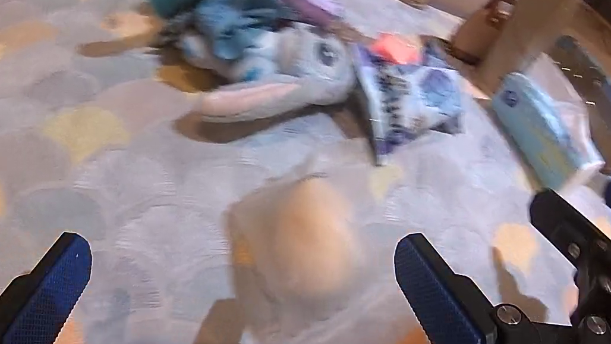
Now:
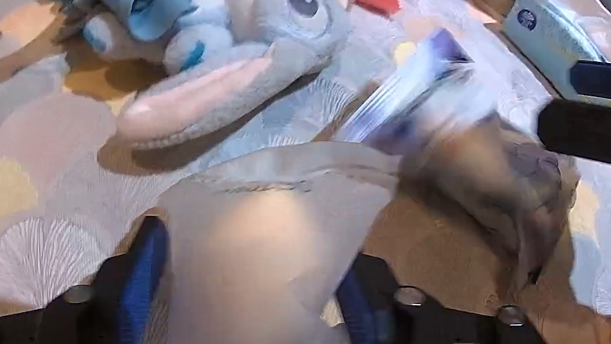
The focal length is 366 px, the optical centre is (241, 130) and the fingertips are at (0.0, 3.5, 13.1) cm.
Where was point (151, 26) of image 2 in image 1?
[227, 50]
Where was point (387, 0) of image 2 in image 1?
[394, 67]
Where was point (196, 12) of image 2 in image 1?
[257, 48]
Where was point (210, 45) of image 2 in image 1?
[262, 70]
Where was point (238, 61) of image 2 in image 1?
[279, 82]
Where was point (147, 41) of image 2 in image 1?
[222, 59]
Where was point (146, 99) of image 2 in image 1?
[218, 93]
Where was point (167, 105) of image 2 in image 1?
[232, 98]
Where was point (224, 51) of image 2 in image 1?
[270, 75]
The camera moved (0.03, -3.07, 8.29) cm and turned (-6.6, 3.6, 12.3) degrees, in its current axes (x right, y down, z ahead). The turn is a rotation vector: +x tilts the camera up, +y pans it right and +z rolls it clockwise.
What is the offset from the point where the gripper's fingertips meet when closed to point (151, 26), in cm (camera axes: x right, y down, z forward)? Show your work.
In image 1: (227, 50)
Lens distortion: too large to triangulate
Estimated depth ≈ 13.6 cm
Right of the camera ≈ -3.5 cm
Down from the camera ≈ -4.0 cm
From the fingertips = (right, down, depth) - fingertips = (-3.5, -4.0, 13.6) - (0.0, 3.5, 13.1) = (-3.5, -7.5, 0.5) cm
Would closing now pinch that exact spot? no
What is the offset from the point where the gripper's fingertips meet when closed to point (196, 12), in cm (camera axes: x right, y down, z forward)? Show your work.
In image 1: (257, 48)
Lens distortion: too large to triangulate
Estimated depth ≈ 14.5 cm
Right of the camera ≈ -1.9 cm
Down from the camera ≈ -4.8 cm
From the fingertips = (right, down, depth) - fingertips = (-1.9, -4.8, 14.5) - (0.0, 3.5, 13.1) = (-1.9, -8.3, 1.4) cm
Would closing now pinch that exact spot? no
